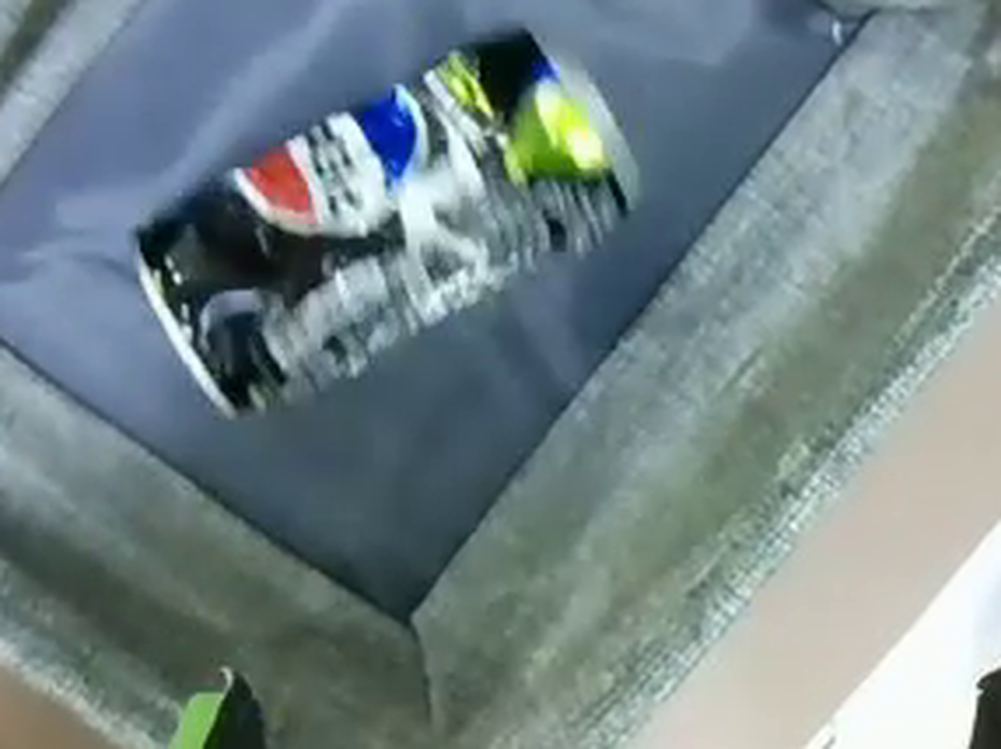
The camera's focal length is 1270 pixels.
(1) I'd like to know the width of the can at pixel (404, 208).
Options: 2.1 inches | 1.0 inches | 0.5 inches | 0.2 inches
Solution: 2.1 inches
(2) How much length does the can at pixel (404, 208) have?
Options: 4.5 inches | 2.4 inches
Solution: 4.5 inches
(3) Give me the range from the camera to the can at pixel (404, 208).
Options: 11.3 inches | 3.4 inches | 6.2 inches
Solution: 11.3 inches
